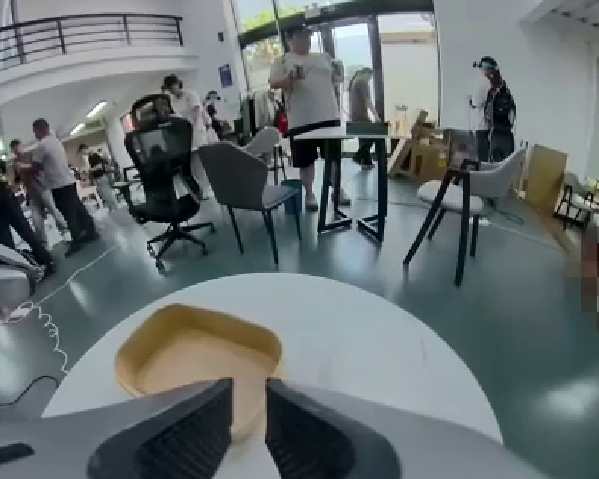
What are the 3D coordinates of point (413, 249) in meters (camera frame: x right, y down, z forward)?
(0.704, 0.050, 1.398)

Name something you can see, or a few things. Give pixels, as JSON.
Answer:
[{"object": "tall table", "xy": [334, 149]}]

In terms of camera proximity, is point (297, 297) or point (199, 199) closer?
point (297, 297)

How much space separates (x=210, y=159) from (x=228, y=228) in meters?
0.97

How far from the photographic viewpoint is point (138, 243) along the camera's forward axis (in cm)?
198.4

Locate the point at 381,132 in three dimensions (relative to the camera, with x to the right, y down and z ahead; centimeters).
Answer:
(48.0, -61.1, 128.4)

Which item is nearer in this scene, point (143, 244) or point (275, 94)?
point (143, 244)

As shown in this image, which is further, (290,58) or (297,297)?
(290,58)

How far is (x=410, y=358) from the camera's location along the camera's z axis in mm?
218

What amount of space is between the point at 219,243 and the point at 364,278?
1177 millimetres

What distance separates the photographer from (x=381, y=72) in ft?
11.12

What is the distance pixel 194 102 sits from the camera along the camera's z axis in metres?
2.24

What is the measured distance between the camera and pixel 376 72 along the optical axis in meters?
3.41

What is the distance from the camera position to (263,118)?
151.56 inches

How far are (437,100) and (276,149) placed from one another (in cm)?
289.9

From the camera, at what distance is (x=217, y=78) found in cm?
401.4

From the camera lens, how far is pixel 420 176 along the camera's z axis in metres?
3.04

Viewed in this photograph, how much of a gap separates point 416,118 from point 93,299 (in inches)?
154.50
